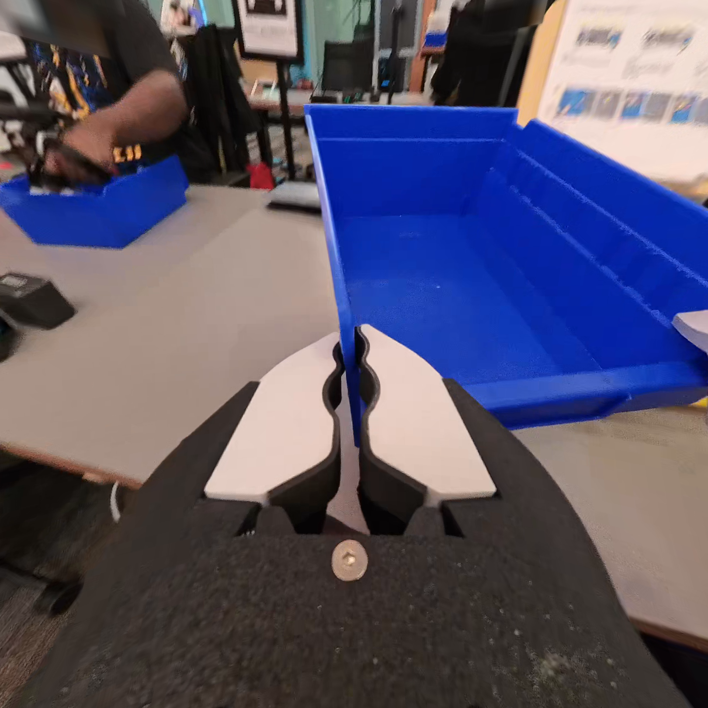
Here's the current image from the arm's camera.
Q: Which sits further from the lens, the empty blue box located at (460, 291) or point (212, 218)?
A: point (212, 218)
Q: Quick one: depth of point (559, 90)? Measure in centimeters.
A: 44.8 cm
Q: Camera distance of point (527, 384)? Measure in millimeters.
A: 139 mm
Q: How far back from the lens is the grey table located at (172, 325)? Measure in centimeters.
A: 39.0 cm
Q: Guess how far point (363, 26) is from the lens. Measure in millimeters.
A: 4511 mm
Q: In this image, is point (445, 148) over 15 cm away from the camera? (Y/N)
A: Y
